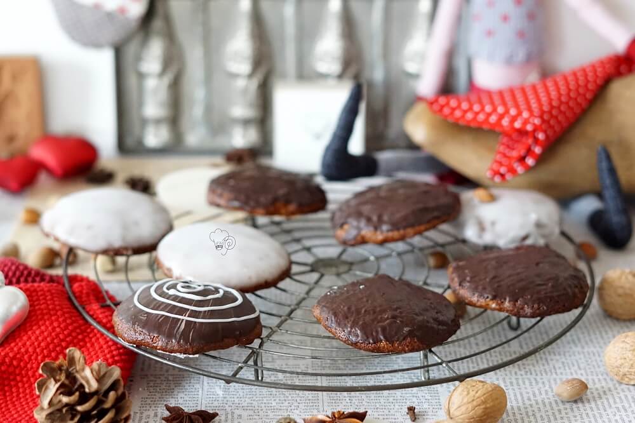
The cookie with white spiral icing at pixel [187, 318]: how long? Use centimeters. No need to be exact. Best guess, 8 cm.
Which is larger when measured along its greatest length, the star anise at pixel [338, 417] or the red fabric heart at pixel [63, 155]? the red fabric heart
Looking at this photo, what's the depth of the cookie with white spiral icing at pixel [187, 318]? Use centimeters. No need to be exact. I'd estimate 59 cm.
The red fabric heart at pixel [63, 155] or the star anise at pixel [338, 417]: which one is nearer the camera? The star anise is closer to the camera.
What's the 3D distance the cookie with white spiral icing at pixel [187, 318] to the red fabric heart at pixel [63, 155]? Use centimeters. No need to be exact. Straight line: 35 cm.
